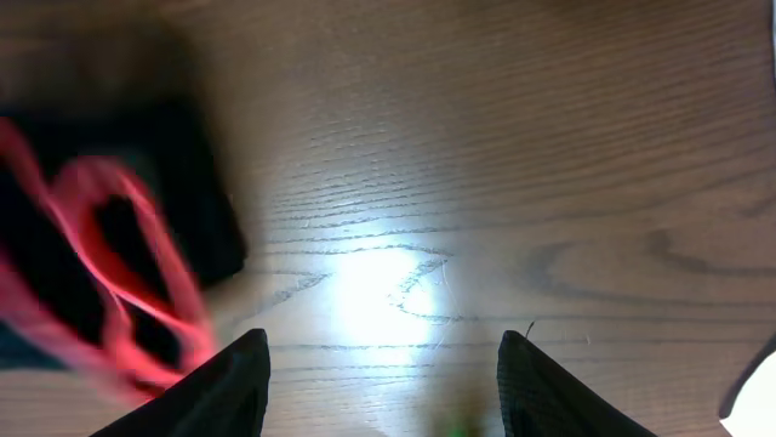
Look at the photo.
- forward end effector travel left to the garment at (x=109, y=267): 5.4 inches
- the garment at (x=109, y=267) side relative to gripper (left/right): left
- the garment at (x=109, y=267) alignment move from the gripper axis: 6.9 inches left, 2.4 inches down
